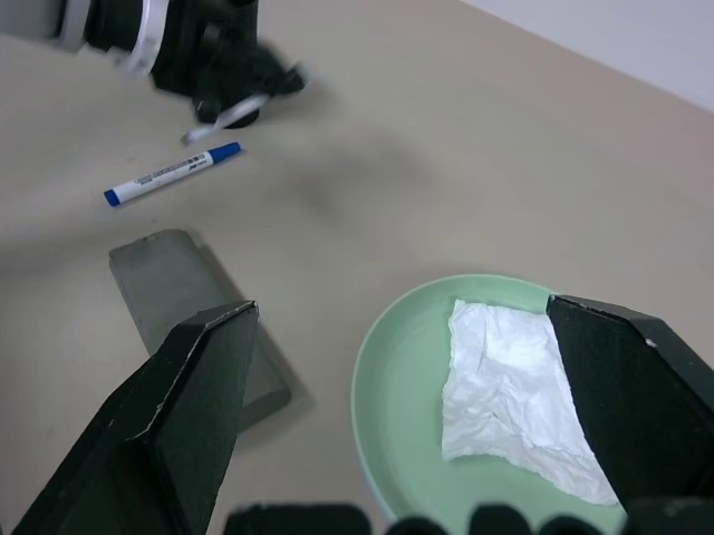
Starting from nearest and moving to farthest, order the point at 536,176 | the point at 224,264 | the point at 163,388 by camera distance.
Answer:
the point at 163,388 → the point at 224,264 → the point at 536,176

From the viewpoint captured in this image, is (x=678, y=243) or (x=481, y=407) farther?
(x=678, y=243)

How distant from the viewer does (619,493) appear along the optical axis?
77 mm

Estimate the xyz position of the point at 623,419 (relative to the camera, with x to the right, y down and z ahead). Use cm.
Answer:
(4.7, 2.6, 7.5)

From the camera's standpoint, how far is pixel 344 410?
0.253 meters

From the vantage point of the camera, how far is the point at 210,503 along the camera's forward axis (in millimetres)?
73

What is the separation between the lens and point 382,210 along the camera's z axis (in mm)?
369

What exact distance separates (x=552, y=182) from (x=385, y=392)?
0.283 metres

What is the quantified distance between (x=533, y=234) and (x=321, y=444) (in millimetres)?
247

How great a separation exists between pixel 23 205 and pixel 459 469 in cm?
38.4

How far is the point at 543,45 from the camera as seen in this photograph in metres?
0.611

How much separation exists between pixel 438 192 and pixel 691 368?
33.8cm

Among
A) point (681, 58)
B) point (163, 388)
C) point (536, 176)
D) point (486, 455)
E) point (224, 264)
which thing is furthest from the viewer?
point (681, 58)

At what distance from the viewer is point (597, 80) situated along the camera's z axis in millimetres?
557

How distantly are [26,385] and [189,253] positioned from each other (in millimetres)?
126

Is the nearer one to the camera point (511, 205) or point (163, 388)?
point (163, 388)

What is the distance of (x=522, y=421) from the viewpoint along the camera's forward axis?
0.251 metres

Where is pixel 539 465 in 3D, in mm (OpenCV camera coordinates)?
(102, 108, 236)

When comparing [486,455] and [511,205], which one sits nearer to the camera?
[486,455]

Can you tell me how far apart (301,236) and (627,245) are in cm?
27.4

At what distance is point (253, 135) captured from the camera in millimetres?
428

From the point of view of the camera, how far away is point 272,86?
1.095 ft

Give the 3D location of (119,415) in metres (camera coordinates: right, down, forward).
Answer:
(-0.032, 0.021, 0.061)
